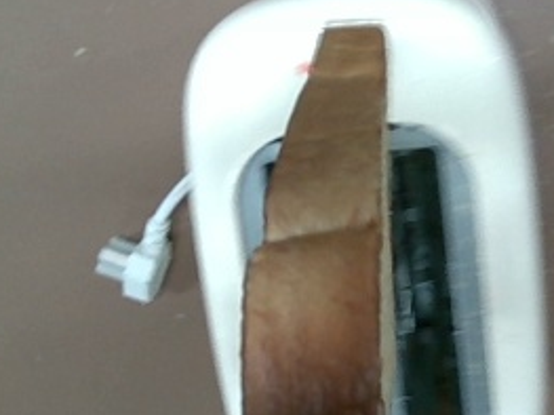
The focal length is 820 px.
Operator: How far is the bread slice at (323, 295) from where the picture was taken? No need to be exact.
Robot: 120 mm
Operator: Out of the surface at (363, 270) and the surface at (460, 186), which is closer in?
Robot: the surface at (363, 270)
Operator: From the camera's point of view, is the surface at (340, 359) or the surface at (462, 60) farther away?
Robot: the surface at (462, 60)
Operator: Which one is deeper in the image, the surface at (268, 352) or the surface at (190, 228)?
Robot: the surface at (190, 228)
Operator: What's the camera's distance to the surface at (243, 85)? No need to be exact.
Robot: 291 mm
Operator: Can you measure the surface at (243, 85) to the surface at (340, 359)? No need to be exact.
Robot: 187 mm
